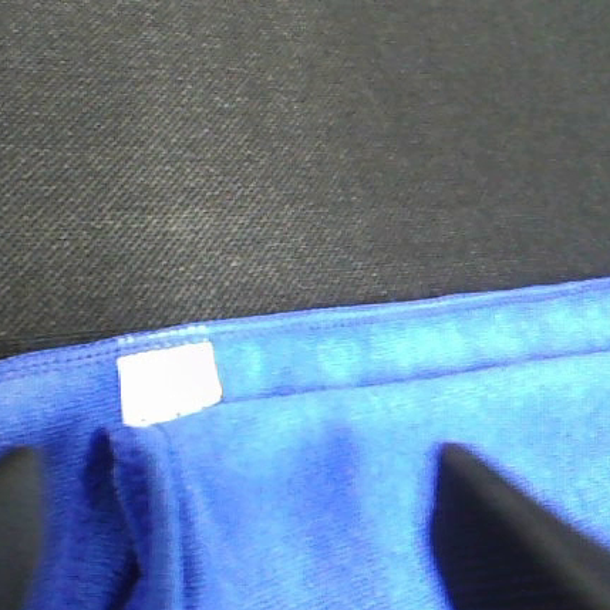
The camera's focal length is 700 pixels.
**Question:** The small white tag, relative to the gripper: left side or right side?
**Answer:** Left

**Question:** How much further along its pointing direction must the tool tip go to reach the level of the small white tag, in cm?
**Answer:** Approx. 4.9 cm

